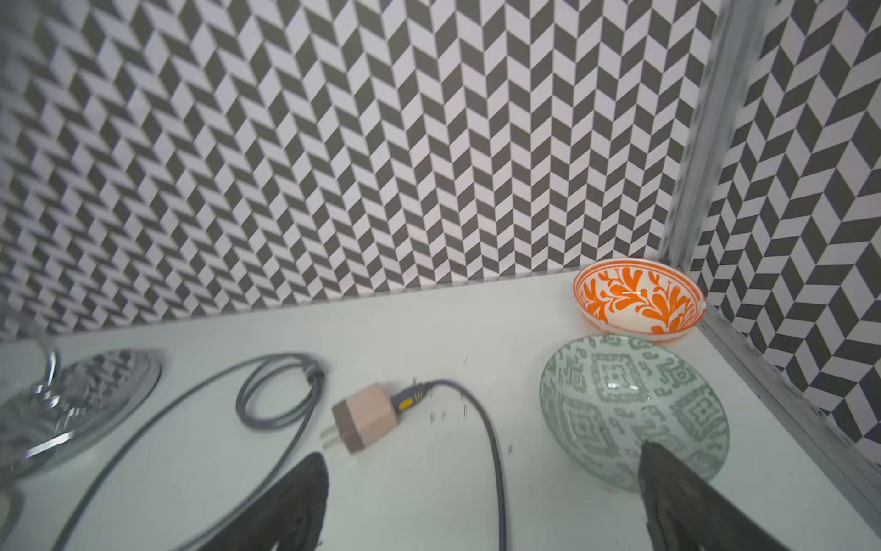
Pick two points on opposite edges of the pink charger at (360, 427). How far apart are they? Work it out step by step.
Real size ~ 4.3 cm
Opposite edges: (345, 399), (370, 444)
Size in pixels = sqrt((370 - 345)**2 + (444 - 399)**2) = 51 px
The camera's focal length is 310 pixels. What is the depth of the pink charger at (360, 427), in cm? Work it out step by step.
Distance = focal length * real size / size in pixels = 310 * 4.3 / 51 = 26.1 cm
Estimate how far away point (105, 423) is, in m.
0.311
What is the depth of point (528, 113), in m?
0.346
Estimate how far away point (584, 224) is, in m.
0.416
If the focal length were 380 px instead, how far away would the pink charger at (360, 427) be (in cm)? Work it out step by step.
Distance = focal length * real size / size in pixels = 380 * 4.3 / 51 = 32.0 cm
